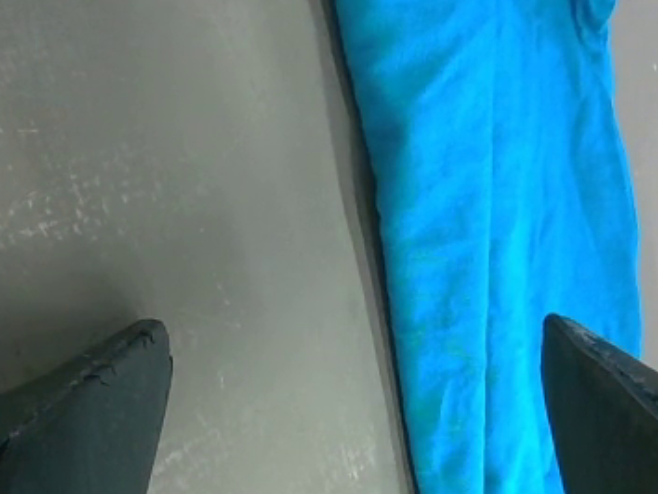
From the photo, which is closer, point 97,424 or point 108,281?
point 97,424

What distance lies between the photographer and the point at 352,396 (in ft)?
0.661

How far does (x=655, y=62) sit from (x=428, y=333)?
0.214 m

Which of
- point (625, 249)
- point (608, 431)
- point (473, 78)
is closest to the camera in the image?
point (608, 431)

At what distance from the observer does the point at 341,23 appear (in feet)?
0.585

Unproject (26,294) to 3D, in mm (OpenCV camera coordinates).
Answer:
(-55, 9, 133)

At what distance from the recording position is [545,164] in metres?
0.244

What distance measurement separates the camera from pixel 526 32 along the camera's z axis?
0.227 metres

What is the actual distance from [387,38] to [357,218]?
48 mm

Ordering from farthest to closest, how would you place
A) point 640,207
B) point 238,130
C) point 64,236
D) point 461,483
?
point 640,207, point 461,483, point 238,130, point 64,236

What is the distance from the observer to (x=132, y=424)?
0.127m

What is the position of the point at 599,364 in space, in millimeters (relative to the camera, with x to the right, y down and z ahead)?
(42, 18, 112)

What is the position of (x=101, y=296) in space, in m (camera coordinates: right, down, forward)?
(-0.045, 0.010, 0.144)

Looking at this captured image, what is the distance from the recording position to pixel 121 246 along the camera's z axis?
0.146 m

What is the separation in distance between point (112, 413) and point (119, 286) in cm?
3.6

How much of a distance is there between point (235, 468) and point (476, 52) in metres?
0.123

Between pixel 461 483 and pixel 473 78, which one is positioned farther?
pixel 461 483

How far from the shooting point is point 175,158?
15.2 centimetres

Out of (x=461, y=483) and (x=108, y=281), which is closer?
(x=108, y=281)

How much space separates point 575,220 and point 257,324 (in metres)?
0.142

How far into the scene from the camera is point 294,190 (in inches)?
7.01

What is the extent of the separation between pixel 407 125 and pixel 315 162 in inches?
0.99

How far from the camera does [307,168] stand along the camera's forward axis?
18.0cm
